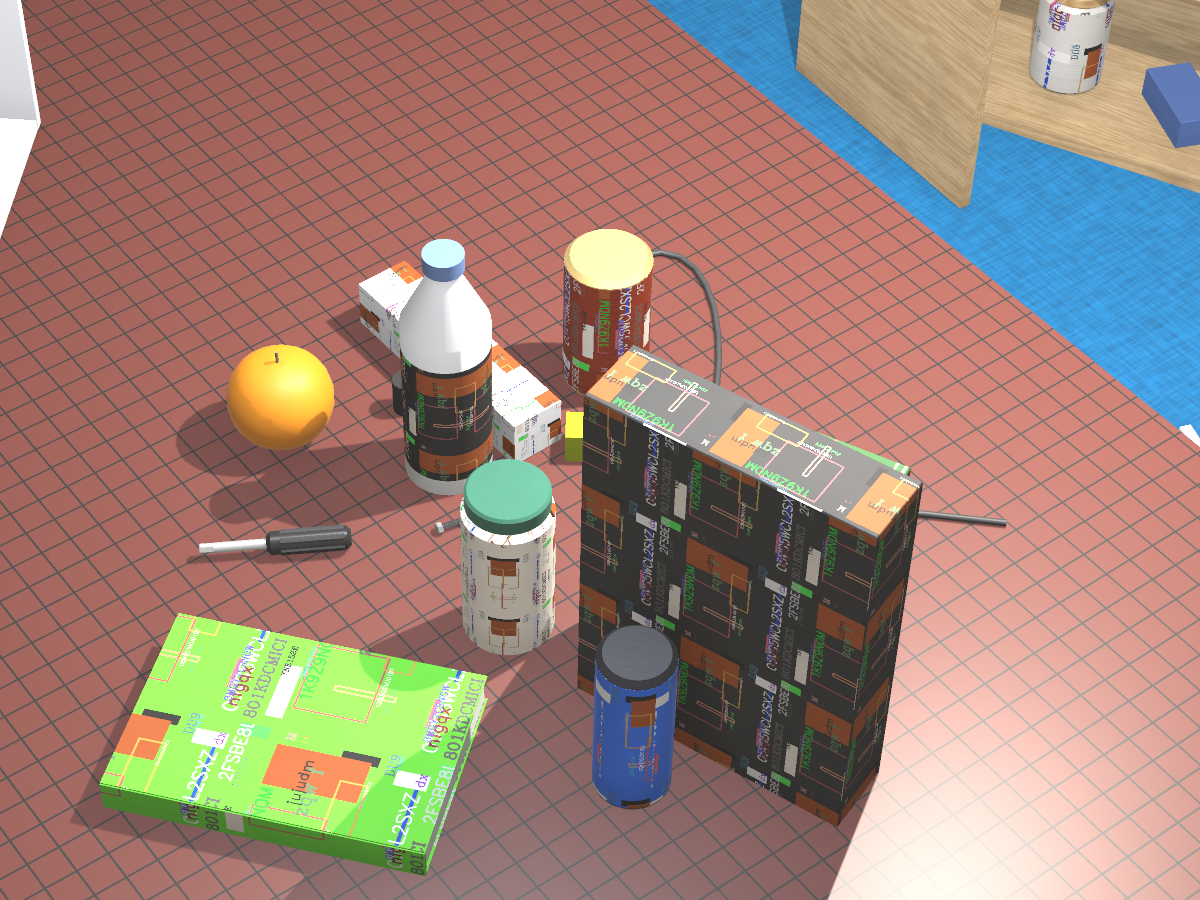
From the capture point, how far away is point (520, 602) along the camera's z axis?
1.856m

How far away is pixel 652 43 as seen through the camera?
93.87 inches

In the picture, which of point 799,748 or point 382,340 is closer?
point 799,748

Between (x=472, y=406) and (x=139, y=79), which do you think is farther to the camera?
(x=139, y=79)

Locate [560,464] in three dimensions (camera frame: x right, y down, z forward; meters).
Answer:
(-0.029, 0.011, 2.030)

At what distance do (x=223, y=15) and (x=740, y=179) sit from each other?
49.5 centimetres

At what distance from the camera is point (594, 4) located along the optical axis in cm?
242.2

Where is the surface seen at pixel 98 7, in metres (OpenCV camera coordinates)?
(-0.442, -0.390, 2.404)

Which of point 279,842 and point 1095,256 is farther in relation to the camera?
point 1095,256

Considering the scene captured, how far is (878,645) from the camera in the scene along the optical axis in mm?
1701

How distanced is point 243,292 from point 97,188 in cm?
17.9

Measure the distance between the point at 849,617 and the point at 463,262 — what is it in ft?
1.316

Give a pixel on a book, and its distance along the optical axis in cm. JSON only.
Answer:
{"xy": [297, 743], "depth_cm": 181.3}

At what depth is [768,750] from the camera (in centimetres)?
179.6

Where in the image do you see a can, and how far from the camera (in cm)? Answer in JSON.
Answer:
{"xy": [604, 303], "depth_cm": 200.1}

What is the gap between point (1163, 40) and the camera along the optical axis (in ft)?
11.029

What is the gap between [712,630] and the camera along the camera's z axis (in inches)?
68.89

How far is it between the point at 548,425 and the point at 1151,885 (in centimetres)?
55.7

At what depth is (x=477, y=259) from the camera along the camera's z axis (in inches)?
86.04
